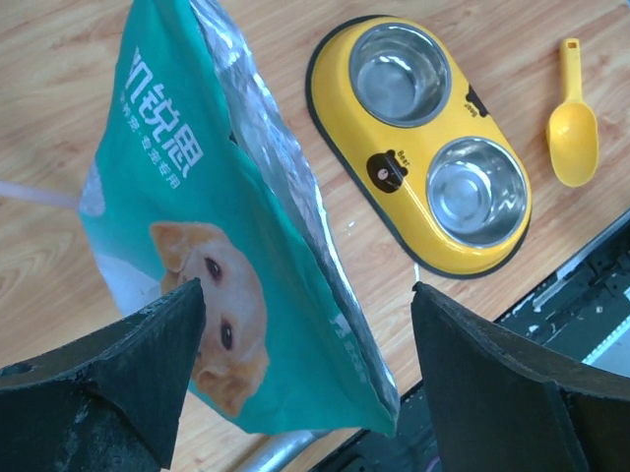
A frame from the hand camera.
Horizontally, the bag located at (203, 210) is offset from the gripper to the left.
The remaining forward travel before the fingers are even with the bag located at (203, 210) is 61 mm.
